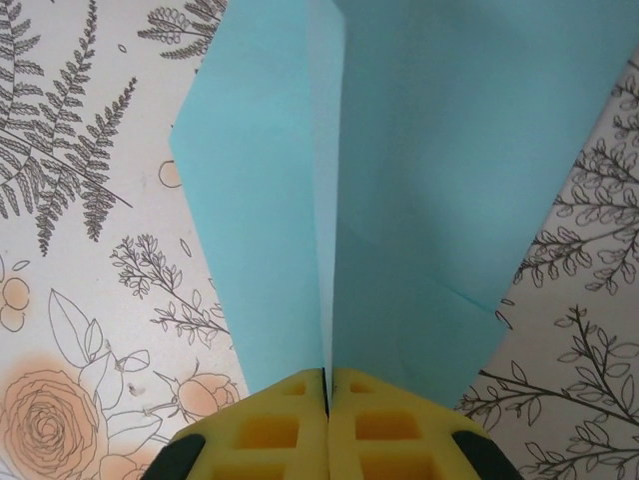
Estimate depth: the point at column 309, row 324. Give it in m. About 0.106 m
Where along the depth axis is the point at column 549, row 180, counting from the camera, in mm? About 92 mm
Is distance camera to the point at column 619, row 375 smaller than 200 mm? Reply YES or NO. YES
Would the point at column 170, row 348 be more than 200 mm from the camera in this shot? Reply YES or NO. NO
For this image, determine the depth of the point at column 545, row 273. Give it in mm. About 93 mm
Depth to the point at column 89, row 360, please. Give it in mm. About 119 mm
